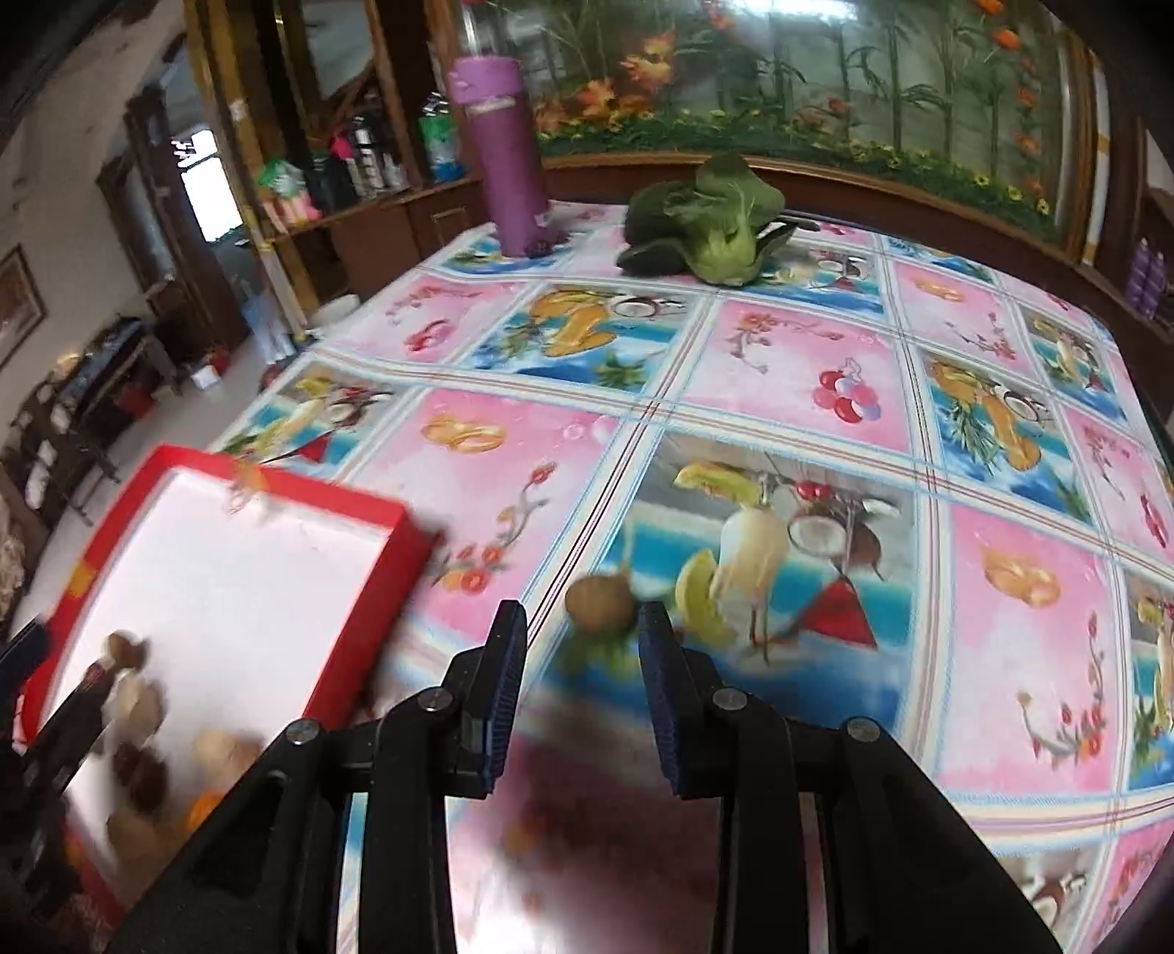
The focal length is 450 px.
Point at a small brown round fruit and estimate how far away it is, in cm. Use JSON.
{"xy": [601, 604], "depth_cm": 14.1}
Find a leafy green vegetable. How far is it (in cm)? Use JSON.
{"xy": [706, 227], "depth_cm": 26.7}
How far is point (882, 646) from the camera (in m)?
0.13
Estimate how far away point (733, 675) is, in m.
0.14
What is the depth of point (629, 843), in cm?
10.4
